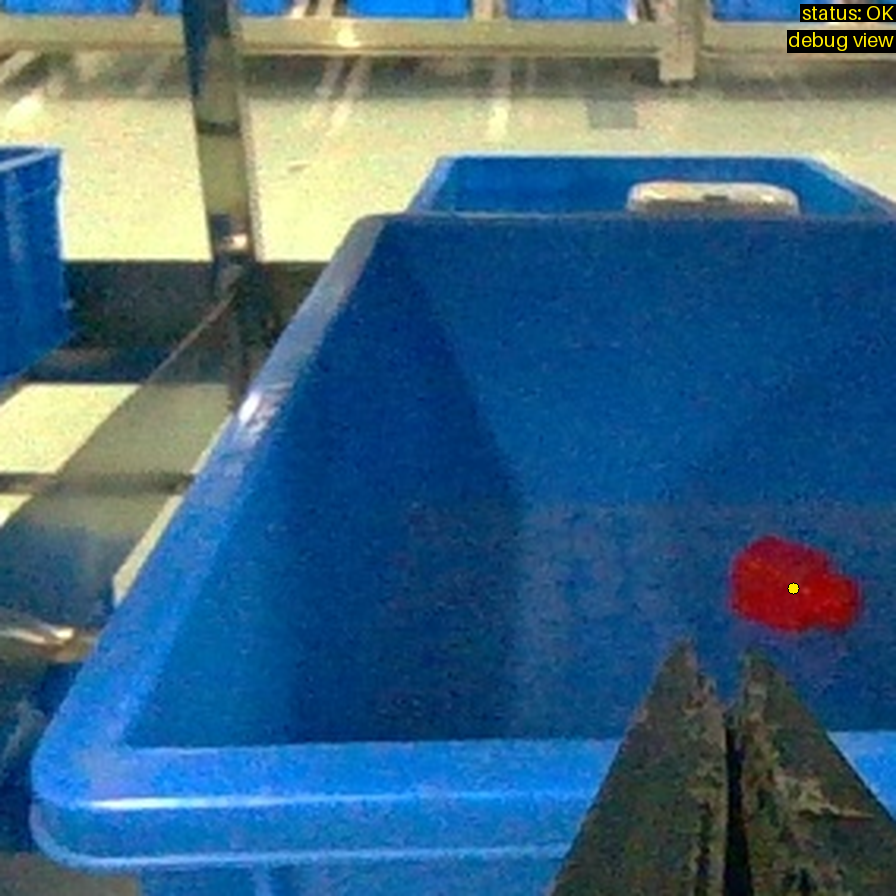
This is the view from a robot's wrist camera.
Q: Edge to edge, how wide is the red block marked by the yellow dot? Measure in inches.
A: 2.5
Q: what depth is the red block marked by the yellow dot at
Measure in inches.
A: 23.9
